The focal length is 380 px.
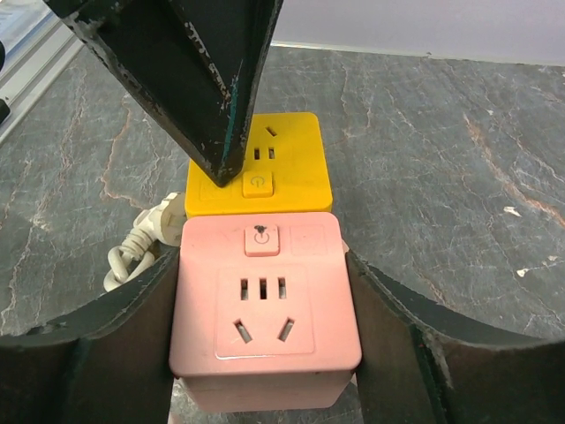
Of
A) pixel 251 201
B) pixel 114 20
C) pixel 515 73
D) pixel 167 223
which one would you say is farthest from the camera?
pixel 515 73

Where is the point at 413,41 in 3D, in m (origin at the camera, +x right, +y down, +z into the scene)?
(0.135, -0.177, 0.398)

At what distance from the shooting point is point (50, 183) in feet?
0.885

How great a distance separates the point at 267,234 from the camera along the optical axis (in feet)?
0.439

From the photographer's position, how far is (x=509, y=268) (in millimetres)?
234

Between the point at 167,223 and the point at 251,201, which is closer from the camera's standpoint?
the point at 251,201

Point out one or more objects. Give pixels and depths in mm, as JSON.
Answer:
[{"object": "pink cube", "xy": [263, 327], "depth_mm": 116}, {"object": "yellow cube", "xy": [259, 162], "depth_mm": 160}]

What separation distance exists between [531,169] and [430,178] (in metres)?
0.077

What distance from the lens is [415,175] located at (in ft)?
0.916

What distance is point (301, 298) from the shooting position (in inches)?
4.81

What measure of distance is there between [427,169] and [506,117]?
0.324ft

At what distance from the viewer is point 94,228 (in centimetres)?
24.6

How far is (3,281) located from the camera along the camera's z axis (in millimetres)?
222

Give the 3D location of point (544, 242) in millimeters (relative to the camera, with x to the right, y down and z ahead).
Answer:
(166, 19, 246)

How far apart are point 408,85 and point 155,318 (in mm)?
317

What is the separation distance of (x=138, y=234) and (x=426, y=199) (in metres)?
0.191

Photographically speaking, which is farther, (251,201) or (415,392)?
(251,201)

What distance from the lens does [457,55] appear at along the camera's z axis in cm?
37.9
